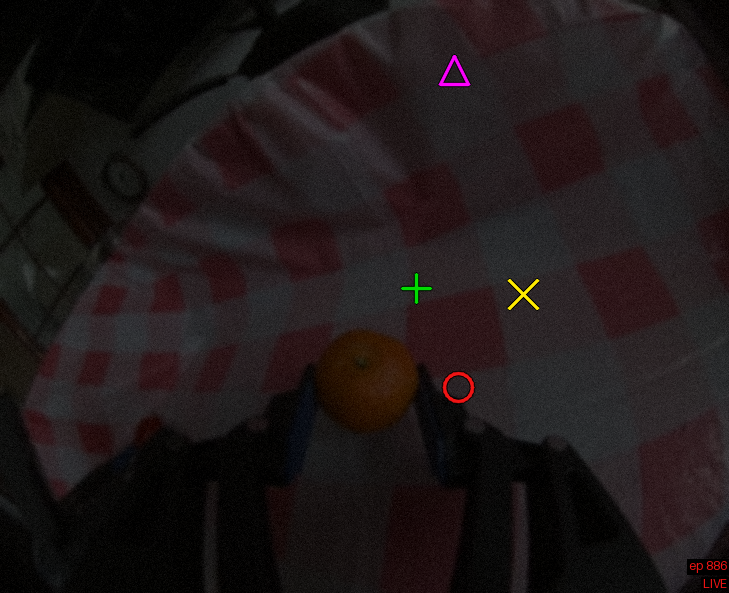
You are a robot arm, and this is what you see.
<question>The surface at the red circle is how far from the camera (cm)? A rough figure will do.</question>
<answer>13</answer>
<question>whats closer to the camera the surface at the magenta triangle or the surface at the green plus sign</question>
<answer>surface at the magenta triangle</answer>
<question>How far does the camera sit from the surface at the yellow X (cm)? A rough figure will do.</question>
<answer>14</answer>
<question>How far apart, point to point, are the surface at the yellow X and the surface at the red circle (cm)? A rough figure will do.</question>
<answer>7</answer>
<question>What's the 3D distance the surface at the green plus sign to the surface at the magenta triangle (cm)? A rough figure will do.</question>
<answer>15</answer>
